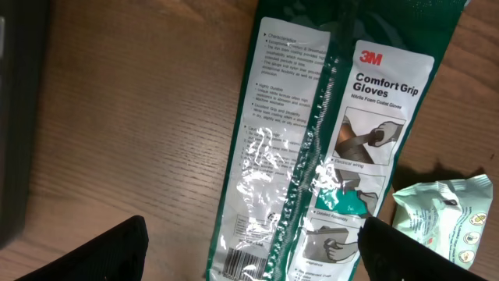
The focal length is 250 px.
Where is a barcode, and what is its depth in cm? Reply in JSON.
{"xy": [245, 265], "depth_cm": 22.8}
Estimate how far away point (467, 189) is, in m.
0.199
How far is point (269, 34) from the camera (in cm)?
18.1
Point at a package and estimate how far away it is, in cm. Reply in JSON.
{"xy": [345, 55], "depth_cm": 17.7}
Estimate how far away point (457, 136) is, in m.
0.204
